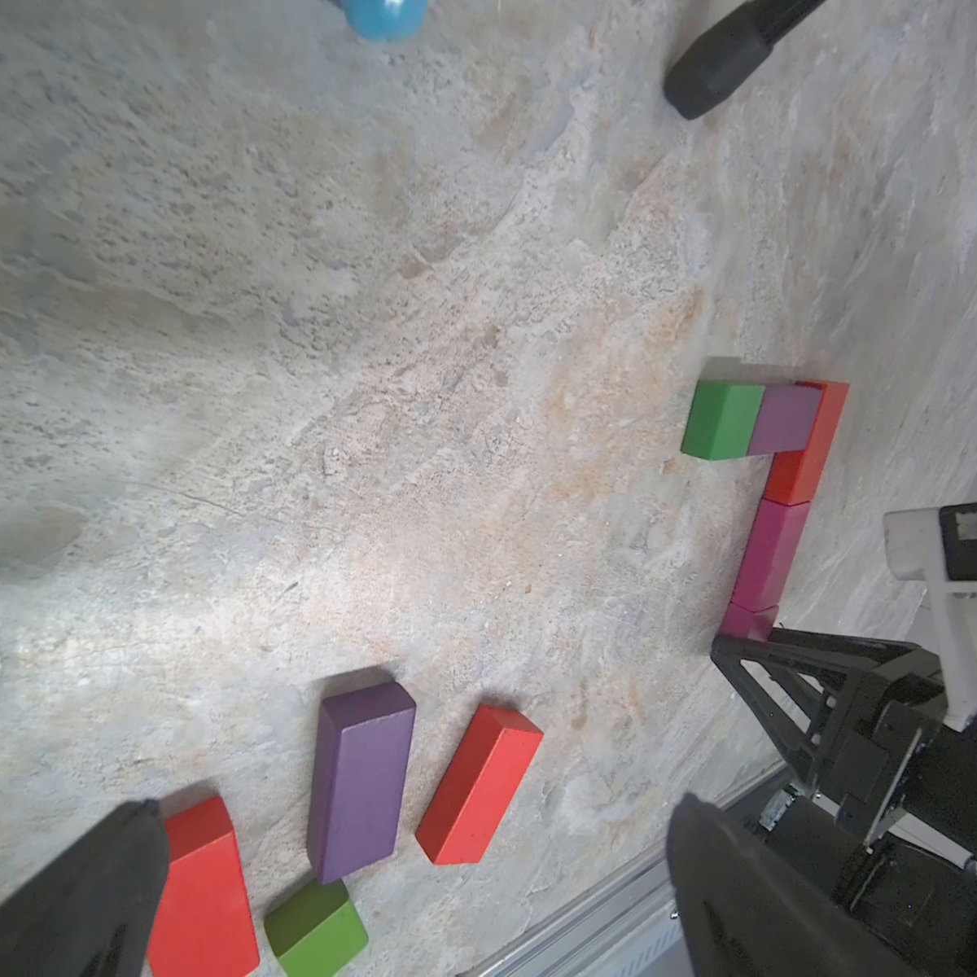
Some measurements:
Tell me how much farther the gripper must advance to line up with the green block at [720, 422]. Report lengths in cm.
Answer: Estimated 15.6 centimetres.
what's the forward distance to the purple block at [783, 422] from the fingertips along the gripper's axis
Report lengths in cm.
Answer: Roughly 18.3 centimetres ahead of the tips.
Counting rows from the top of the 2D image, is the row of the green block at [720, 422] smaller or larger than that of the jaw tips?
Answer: The row number is smaller for the green block at [720, 422].
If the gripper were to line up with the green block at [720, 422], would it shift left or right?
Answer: It's right for the green block at [720, 422].
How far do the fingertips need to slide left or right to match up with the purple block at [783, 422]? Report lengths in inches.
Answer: Close to 6.7 inches to the right.
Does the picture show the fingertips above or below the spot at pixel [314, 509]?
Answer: The fingertips appear below the spot at pixel [314, 509] in the picture.
